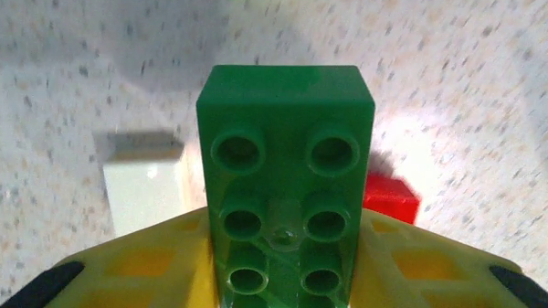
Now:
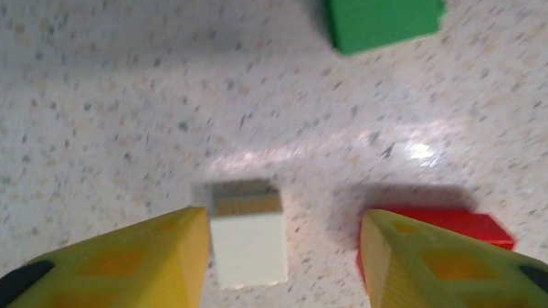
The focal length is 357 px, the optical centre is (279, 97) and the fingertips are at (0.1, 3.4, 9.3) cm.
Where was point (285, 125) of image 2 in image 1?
[186, 74]
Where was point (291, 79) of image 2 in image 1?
[191, 27]
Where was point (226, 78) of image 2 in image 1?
[125, 22]
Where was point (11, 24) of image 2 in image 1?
out of view
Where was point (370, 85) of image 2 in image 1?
[271, 35]
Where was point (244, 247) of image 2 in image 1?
[140, 196]
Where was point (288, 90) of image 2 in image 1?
[188, 37]
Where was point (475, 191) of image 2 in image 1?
[389, 155]
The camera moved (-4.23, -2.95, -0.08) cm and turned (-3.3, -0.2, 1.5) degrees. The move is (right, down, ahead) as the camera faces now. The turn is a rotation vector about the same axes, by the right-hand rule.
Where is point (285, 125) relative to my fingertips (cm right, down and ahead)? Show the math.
Match in image 1: (186, 74)
Lens distortion: small
Corrected for the turn = (186, 74) rotated by (3.3, 0.2, -1.5) degrees = (186, 56)
Parallax in x = 186 − 285 = -99 px
Pixels from centre = 186 − 279 = -93 px
Depth = (focal length × move right − pixels from centre × move ahead) ÷ parallax = (357 × (-4.23) − (-93) × (-0.08)) ÷ (-99) = (-1510.11 − 7.44) ÷ (-99) = -1517.55 ÷ (-99) = 15.3 cm
Right of the camera = (x − centre x) × depth ÷ focal length = (285 − 279) × 15.3 ÷ 357 = 0.3 cm
Down from the camera = (y − centre y) × depth ÷ focal length = (125 − 97) × 15.3 ÷ 357 = 1.2 cm
Offset = (right, down, depth) − fingertips = (0.3, 1.2, 15.3) − (0.1, 3.4, 9.3) = (0.2, -2.2, 6.0) cm
Between the fingers? no
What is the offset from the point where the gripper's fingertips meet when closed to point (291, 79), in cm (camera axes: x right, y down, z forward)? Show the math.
Match in image 1: (191, 27)
Lens distortion: small
Corrected for the turn = (191, 27) rotated by (3.3, 0.2, -1.5) degrees = (189, 8)
Parallax in x = 189 − 291 = -102 px
Pixels from centre = 189 − 279 = -90 px
Depth = (focal length × move right − pixels from centre × move ahead) ÷ parallax = (357 × (-4.23) − (-90) × (-0.08)) ÷ (-102) = (-1510.11 − 7.2) ÷ (-102) = -1517.31 ÷ (-102) = 14.9 cm
Right of the camera = (x − centre x) × depth ÷ focal length = (291 − 279) × 14.9 ÷ 357 = 0.5 cm
Down from the camera = (y − centre y) × depth ÷ focal length = (79 − 97) × 14.9 ÷ 357 = -0.8 cm
Offset = (right, down, depth) − fingertips = (0.5, -0.8, 14.9) − (0.1, 3.4, 9.3) = (0.4, -4.2, 5.6) cm
Between the fingers? no
